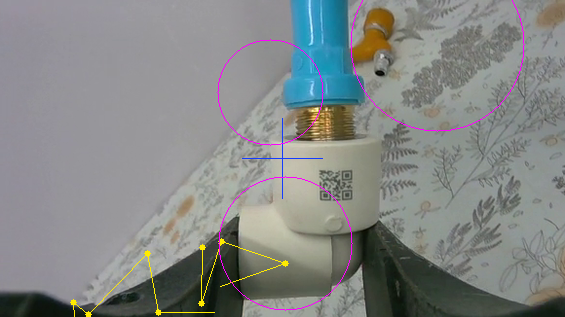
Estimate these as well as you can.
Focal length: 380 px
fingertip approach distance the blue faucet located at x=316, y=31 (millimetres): 29
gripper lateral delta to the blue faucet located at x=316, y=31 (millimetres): right 3
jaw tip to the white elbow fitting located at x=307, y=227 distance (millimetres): 29
